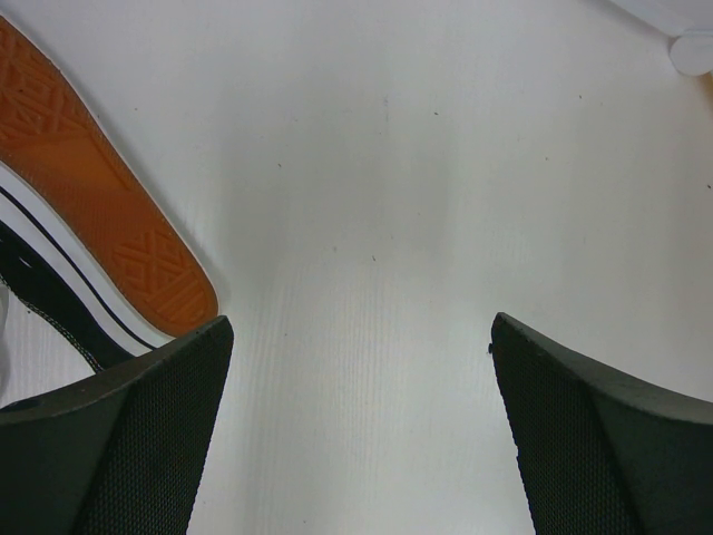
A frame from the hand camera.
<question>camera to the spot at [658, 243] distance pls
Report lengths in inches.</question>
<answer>I'd say 14.8 inches.</answer>
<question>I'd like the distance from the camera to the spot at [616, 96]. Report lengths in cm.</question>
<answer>Roughly 35.1 centimetres.</answer>
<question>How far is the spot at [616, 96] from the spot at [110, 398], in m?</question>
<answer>The distance is about 0.406 metres.</answer>
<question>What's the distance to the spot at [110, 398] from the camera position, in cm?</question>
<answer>That's 8.1 centimetres.</answer>
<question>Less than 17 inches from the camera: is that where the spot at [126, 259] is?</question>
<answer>Yes.</answer>
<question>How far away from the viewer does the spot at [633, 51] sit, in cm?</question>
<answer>About 35.2 centimetres.</answer>
